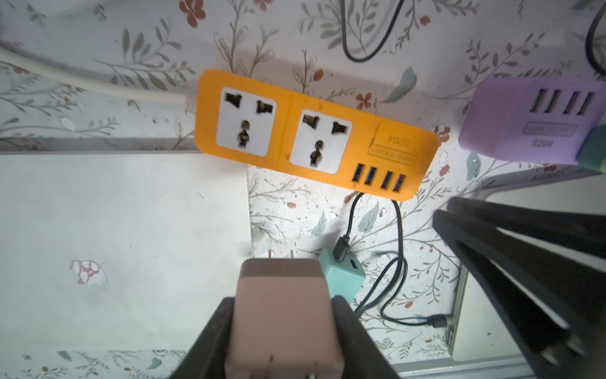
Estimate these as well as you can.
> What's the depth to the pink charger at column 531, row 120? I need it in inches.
Roughly 5.0in.
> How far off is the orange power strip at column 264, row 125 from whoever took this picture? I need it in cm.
The depth is 13.0cm.
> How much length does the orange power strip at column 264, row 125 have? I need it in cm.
I'd put the orange power strip at column 264, row 125 at 15.0cm.
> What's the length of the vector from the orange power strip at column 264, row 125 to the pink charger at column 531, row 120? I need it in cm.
Close to 16.0cm.
